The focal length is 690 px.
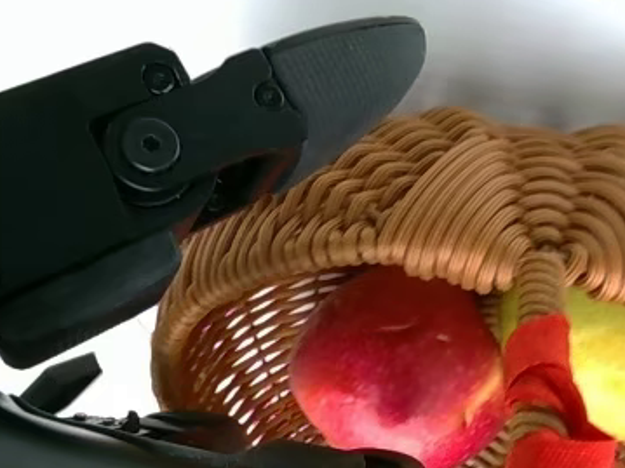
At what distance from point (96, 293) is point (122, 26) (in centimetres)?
16.8

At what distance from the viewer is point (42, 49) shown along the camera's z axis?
0.240m

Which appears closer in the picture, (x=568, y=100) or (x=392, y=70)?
(x=392, y=70)

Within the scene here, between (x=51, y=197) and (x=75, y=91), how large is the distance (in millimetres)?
15

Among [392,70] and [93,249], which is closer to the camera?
[93,249]

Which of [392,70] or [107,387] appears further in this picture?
[107,387]

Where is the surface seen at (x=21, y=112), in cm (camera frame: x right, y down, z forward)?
(-3.4, -1.4, 8.1)

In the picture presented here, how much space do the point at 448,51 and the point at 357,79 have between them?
0.109m

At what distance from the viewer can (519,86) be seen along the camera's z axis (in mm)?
211

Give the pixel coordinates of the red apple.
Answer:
[401, 373]

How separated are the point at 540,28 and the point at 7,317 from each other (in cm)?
16.9

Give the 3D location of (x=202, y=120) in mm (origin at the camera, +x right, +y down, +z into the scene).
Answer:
(-14, -15, 91)

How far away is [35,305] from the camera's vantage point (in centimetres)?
7.7

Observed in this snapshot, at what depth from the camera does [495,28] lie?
0.200m

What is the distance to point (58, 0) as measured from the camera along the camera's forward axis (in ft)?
0.743

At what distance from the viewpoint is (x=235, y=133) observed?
0.093m

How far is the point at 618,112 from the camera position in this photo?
209 mm

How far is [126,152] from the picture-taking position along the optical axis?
84mm
